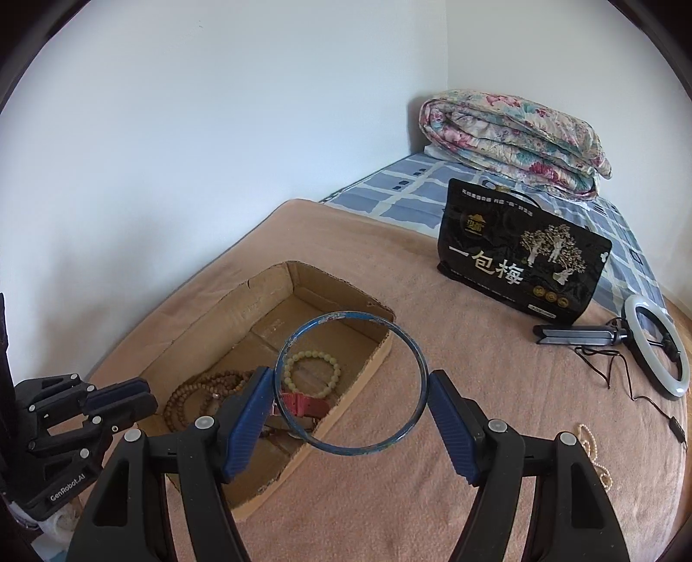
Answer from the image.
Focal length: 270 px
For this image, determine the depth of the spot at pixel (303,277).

around 32.9 cm

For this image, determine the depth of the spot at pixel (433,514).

around 17.0 cm

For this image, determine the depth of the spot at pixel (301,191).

around 57.3 cm

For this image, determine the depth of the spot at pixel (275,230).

around 48.4 cm

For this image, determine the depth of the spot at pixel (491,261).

around 31.4 cm

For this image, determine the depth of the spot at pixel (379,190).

around 65.7 cm

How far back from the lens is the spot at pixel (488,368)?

around 27.2 cm

